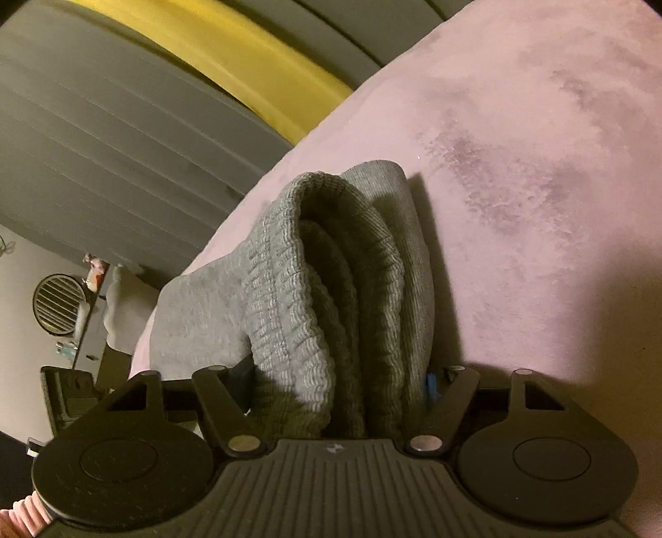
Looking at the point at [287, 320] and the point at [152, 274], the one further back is the point at [152, 274].
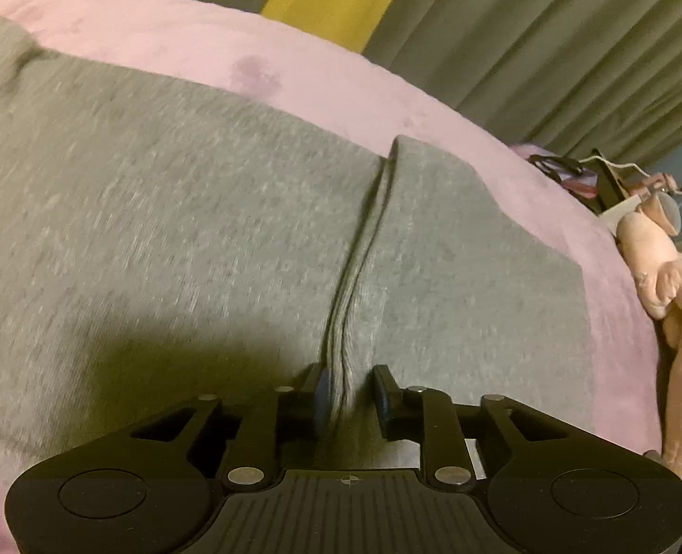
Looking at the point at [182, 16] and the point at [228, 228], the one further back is the point at [182, 16].
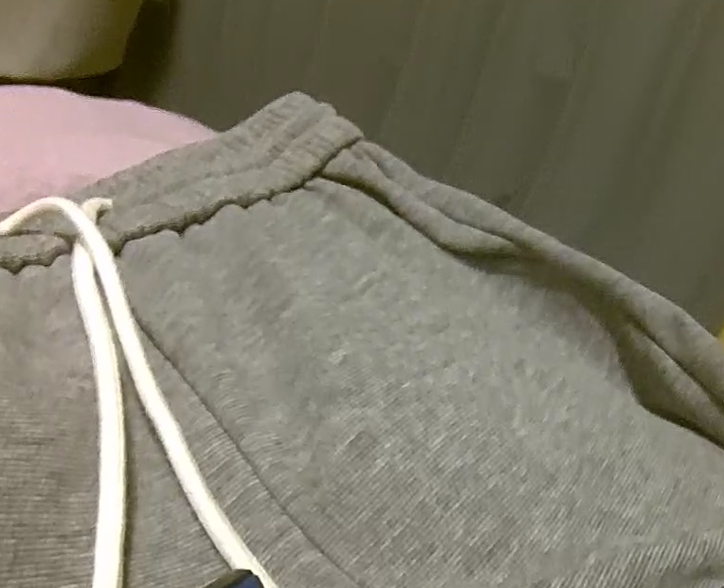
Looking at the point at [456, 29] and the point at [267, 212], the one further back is the point at [456, 29].
